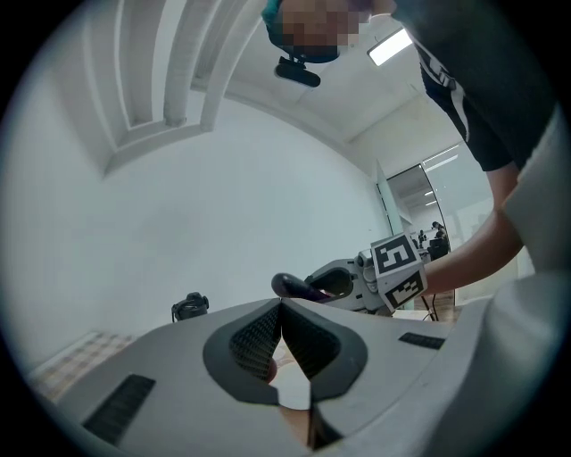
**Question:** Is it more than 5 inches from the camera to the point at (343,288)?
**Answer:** yes

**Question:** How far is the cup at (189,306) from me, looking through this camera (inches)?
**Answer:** 10.7 inches

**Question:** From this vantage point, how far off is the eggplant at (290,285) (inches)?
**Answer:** 8.0 inches

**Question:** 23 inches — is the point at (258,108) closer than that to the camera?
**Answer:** no

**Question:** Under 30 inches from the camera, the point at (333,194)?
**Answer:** no

